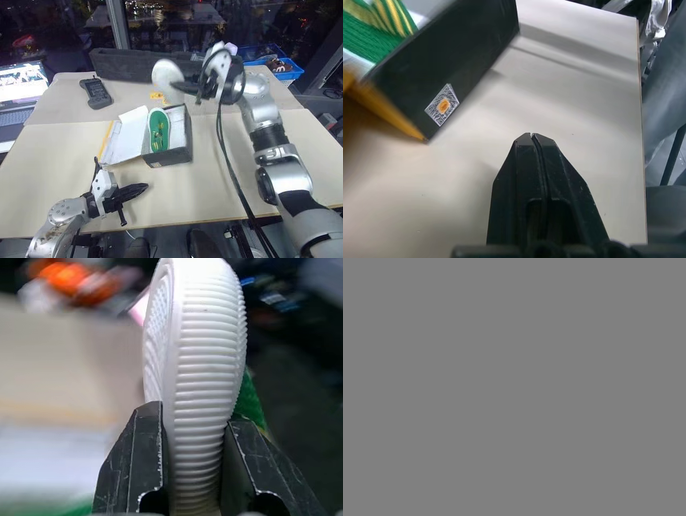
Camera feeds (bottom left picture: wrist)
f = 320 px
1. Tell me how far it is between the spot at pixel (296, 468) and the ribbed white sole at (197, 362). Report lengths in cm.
about 3.2 centimeters
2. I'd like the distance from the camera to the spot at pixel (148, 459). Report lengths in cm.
about 6.5 centimeters
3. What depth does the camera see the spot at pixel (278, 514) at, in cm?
about 6.3 centimeters
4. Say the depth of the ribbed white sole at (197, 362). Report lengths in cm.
about 7.3 centimeters
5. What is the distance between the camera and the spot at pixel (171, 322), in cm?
about 7.3 centimeters
